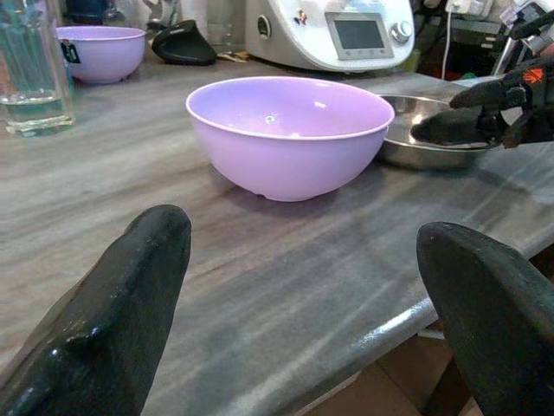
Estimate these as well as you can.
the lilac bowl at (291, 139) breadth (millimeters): 117
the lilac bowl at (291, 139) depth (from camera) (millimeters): 185
